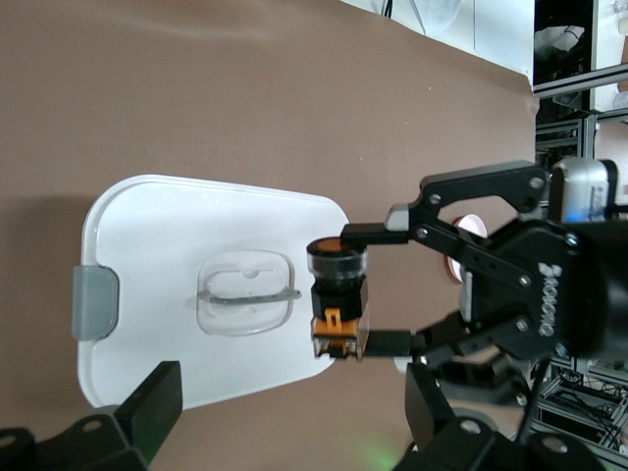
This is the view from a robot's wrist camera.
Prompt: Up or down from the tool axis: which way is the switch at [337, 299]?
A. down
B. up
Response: B. up

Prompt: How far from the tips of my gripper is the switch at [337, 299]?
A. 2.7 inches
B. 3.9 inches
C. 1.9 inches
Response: A. 2.7 inches

